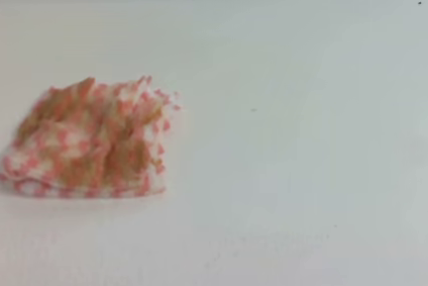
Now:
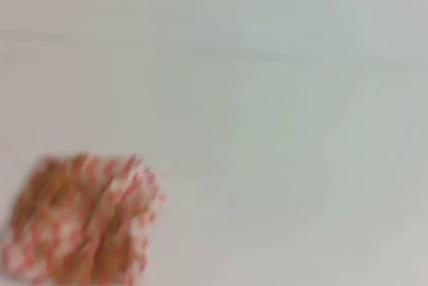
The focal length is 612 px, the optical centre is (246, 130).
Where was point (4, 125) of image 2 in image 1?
[5, 70]
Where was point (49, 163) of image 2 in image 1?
[54, 91]
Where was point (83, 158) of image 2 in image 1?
[89, 83]
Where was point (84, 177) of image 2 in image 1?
[91, 99]
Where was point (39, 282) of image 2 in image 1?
[45, 189]
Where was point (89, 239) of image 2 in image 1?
[99, 144]
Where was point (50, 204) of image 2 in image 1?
[56, 121]
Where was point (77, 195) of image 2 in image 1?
[84, 113]
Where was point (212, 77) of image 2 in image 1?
[218, 18]
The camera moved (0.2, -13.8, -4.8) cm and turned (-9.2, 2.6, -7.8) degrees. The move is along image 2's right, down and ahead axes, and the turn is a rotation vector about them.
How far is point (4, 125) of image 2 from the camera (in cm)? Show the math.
In image 1: (5, 70)
Lens distortion: small
Corrected for the turn = (5, 70) rotated by (9.2, -2.6, 7.8) degrees = (-19, -70)
Shift in y = -70 − 125 = -195 px
Pixels from centre = -70 − 130 = -200 px
Depth = (focal length × move down − pixels from centre × move ahead) ÷ shift = (612 × (-13.8) − (-200) × (-4.8)) ÷ (-195) = (-8445.6 − 960) ÷ (-195) = -9405.6 ÷ (-195) = 48.2 cm
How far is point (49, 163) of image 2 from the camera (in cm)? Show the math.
In image 1: (54, 91)
Lens distortion: small
Corrected for the turn = (54, 91) rotated by (9.2, -2.6, 7.8) degrees = (32, -40)
Shift in y = -40 − 163 = -203 px
Pixels from centre = -40 − 130 = -170 px
Depth = (focal length × move down − pixels from centre × move ahead) ÷ shift = (612 × (-13.8) − (-170) × (-4.8)) ÷ (-203) = (-8445.6 − 816) ÷ (-203) = -9261.6 ÷ (-203) = 45.6 cm
